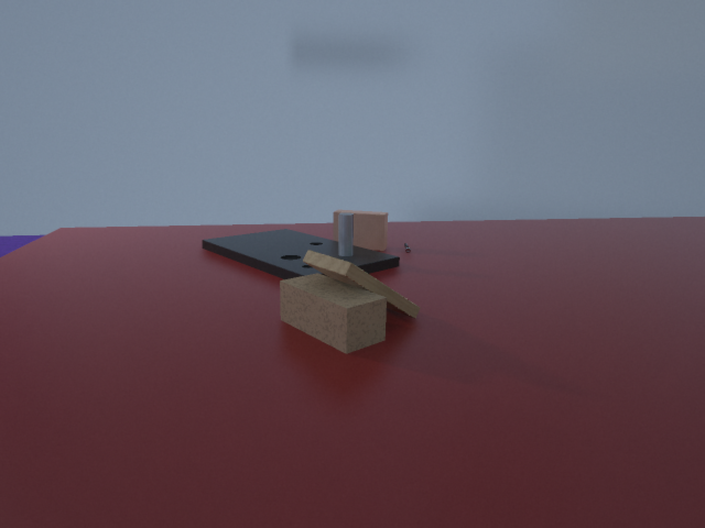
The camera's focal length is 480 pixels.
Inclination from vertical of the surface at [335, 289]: 90 deg
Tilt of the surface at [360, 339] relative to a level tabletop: 90 deg
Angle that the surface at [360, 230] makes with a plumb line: 0 deg
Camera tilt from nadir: 76 deg
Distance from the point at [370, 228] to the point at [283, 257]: 0.120 meters
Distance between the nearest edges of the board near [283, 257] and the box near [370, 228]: 0.004 meters
